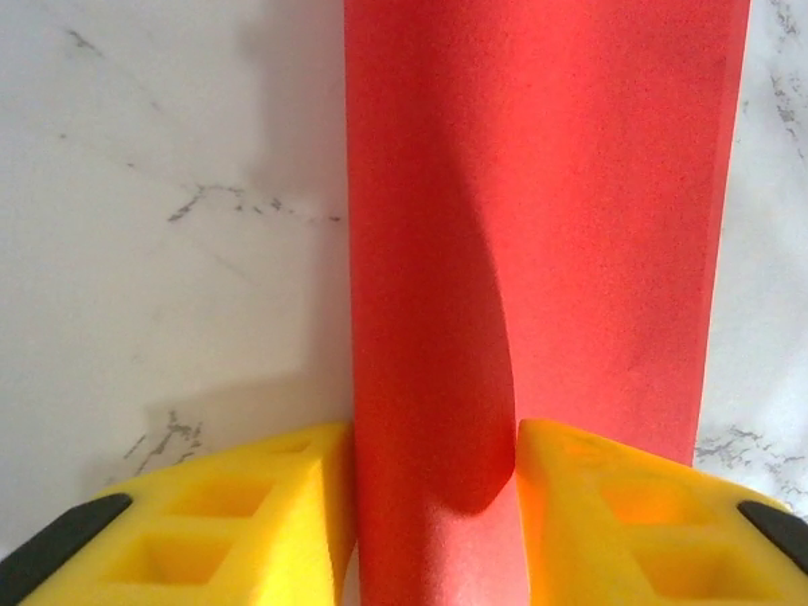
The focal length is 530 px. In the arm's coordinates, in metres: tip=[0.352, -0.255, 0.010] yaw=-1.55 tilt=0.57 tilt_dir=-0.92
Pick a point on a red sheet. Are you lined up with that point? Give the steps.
Red sheet: pixel (542, 105)
Spot straight below the gripper: (433, 445)
Gap right in the image: about 0.017 m
Gap up in the image: about 0.060 m
Image right, in the arm's axes = (cos(yaw), sin(yaw)) = (cos(-1.55), sin(-1.55)) = (0.021, -1.000)
Image up, in the arm's axes = (-sin(yaw), cos(yaw)) = (1.000, 0.021)
Move = gap right * image right + gap up * image up = 0.017 * (0.021, -1.000) + 0.060 * (1.000, 0.021) = (0.060, -0.016) m
Target = tip + move = (0.352, -0.255) + (0.060, -0.016) = (0.412, -0.271) m
Length of the move = sqrt(0.060^2 + (-0.016)^2) = 0.062 m
Lined up (within 0.02 m)? 0.062 >= 0.02, so no
